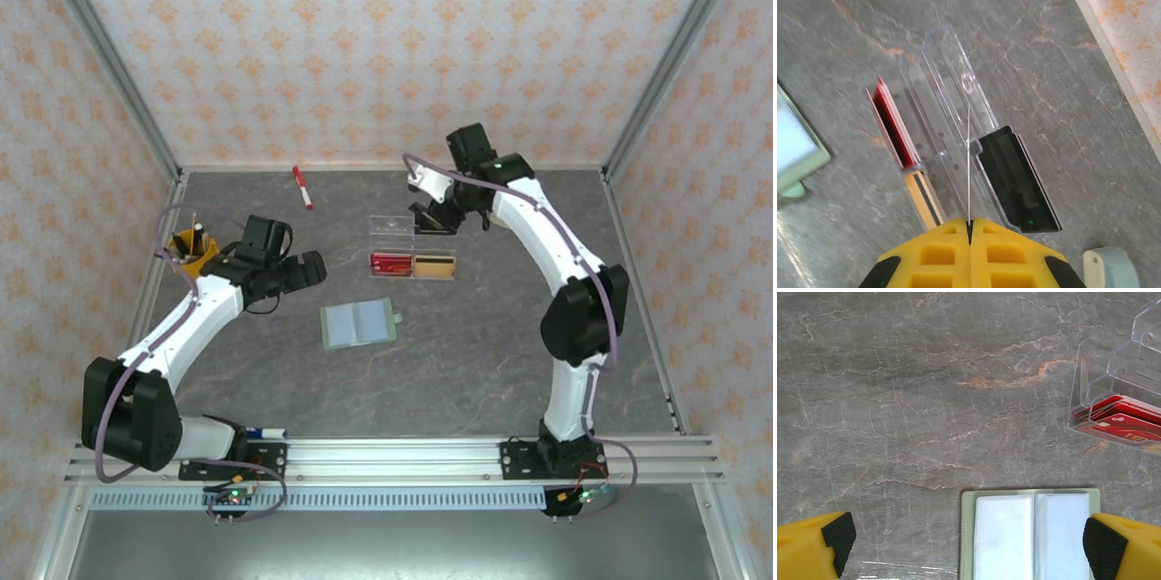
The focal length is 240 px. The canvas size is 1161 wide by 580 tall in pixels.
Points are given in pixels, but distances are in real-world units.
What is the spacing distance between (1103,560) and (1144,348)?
1.062 ft

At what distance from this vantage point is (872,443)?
205mm

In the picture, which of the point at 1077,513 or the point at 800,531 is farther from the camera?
the point at 1077,513

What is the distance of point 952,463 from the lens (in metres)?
0.22

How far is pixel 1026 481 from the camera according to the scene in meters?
0.24

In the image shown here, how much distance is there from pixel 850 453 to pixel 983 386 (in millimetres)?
137

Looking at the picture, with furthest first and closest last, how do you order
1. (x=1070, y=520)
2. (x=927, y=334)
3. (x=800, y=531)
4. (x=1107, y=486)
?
1. (x=1107, y=486)
2. (x=1070, y=520)
3. (x=927, y=334)
4. (x=800, y=531)

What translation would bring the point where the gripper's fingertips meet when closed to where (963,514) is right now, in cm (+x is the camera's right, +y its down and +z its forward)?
(-0.3, 3.9, 13.0)

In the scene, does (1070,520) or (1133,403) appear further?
(1070,520)

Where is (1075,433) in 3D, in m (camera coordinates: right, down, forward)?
(0.122, -0.004, 0.264)

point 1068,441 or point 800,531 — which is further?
point 1068,441

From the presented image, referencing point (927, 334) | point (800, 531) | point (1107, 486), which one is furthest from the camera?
point (1107, 486)

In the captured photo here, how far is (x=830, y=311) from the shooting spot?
0.660 ft

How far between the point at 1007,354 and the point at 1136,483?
0.22 metres

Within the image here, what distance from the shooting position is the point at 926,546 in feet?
0.70

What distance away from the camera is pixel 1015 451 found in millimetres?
242

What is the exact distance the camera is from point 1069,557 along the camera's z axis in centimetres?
24.4

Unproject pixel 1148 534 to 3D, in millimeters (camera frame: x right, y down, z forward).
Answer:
(56, 30, 72)

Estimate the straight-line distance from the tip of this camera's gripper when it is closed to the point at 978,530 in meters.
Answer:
0.14

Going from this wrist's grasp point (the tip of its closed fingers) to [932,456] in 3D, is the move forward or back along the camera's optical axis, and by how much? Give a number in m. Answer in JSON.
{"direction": "forward", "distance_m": 0.125}

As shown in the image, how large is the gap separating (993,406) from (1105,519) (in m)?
0.17

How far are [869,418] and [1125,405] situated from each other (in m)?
0.23

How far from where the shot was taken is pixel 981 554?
223 mm

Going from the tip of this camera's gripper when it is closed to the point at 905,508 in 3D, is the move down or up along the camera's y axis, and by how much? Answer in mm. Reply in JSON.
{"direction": "down", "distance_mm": 30}

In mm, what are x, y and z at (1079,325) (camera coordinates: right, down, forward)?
(133, -130, 274)

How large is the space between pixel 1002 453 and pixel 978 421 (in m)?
0.04

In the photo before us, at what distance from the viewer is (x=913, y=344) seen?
21.9 centimetres
